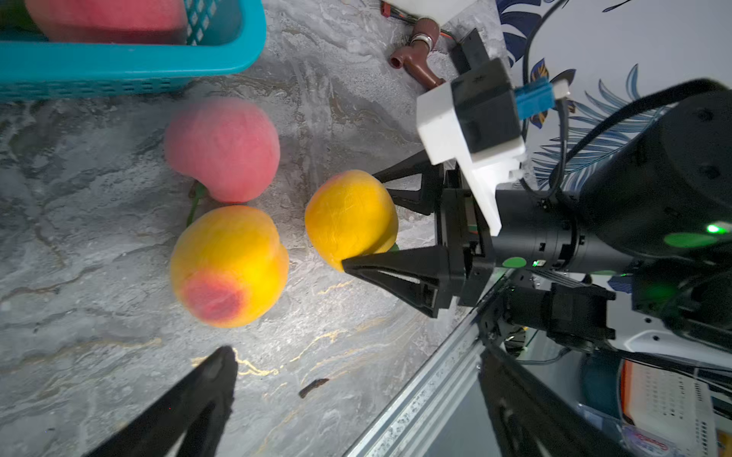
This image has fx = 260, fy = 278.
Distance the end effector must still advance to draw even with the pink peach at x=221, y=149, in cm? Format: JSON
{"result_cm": 10.4}
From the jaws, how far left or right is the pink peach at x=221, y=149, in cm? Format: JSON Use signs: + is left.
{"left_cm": 9.0}
